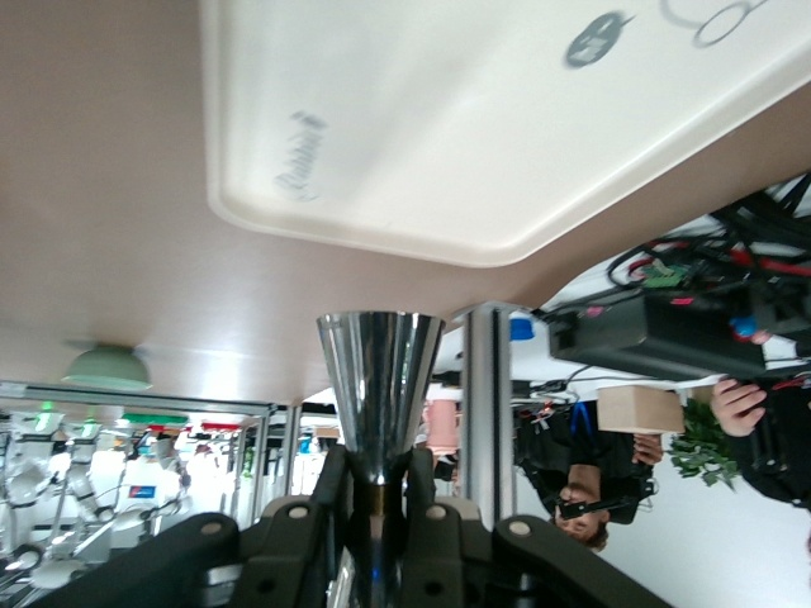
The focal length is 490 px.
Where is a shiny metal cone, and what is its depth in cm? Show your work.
Position in the image: (382, 354)
Edge pixels: (380, 312), (380, 484)
Apparent size = 484 - 312 = 172 px
Actual size ~ 4.9 cm
Depth = focal length * actual size / apparent size = 490 * 4.9 / 172 = 14.0 cm
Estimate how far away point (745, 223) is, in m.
0.31
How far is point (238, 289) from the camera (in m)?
0.51
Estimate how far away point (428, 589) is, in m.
0.09
